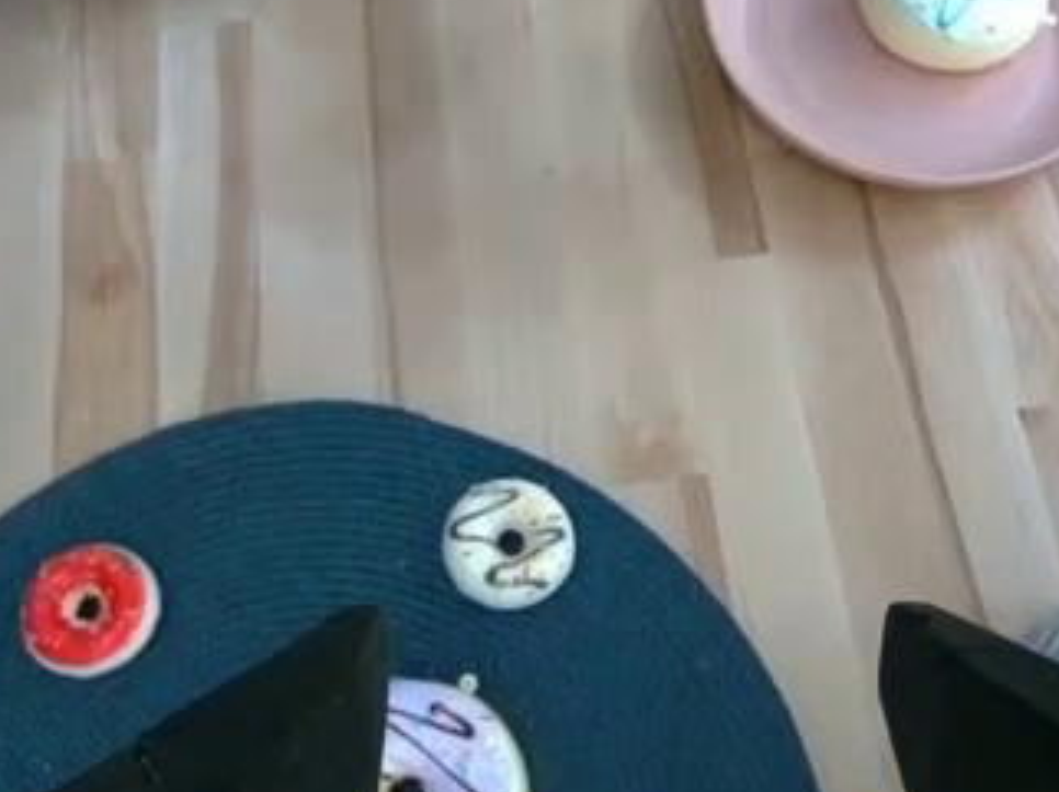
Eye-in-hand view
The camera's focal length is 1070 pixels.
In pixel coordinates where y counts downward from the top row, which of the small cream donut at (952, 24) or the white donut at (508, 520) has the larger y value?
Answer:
the white donut
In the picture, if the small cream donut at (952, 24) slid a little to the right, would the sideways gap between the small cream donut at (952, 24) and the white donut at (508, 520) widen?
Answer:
yes
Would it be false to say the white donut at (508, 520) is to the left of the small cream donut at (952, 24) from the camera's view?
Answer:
no
